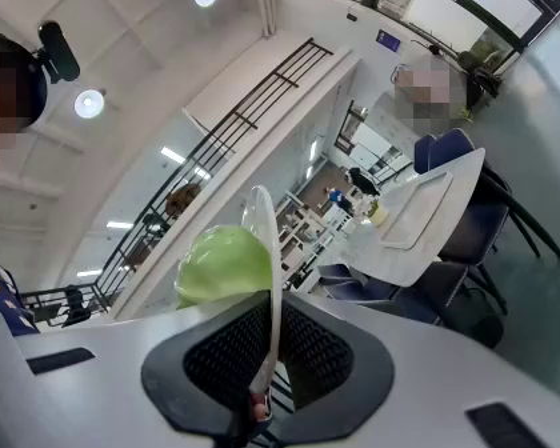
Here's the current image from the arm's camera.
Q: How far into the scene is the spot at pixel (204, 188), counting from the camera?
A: ~131.7 in
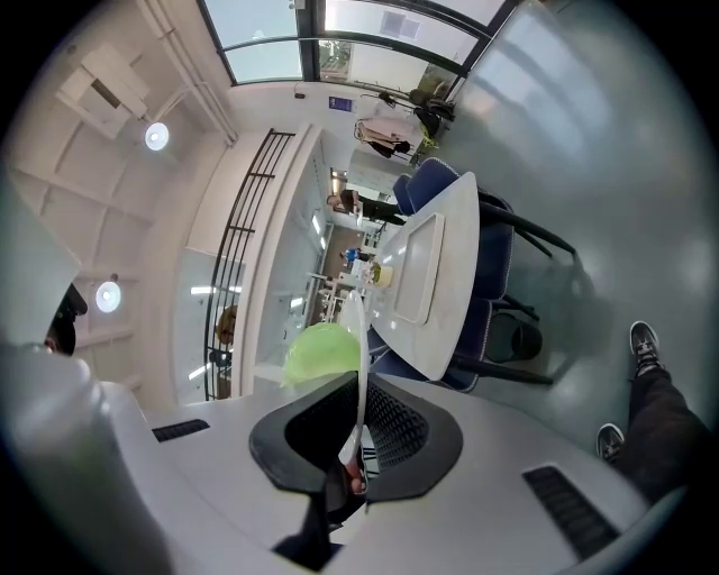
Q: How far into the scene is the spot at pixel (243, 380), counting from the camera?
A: ~111.0 in
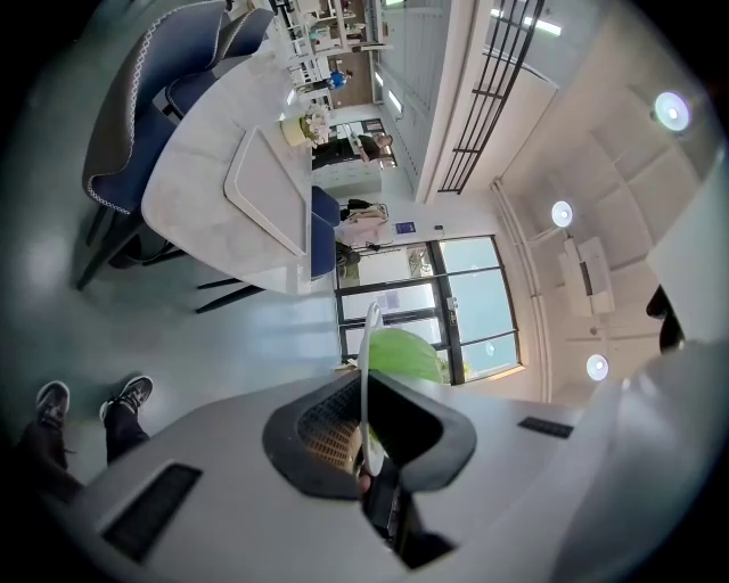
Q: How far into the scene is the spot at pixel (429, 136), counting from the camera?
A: ~90.3 in
